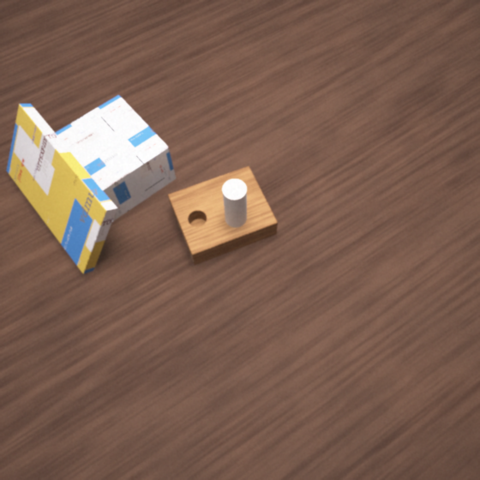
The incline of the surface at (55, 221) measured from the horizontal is 55 deg.
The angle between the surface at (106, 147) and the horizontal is 0 deg.
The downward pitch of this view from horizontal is 64 deg.
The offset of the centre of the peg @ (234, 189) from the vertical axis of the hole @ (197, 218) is 0.03 metres.
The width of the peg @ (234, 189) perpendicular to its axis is 0.02 metres.
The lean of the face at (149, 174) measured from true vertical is 0 deg.
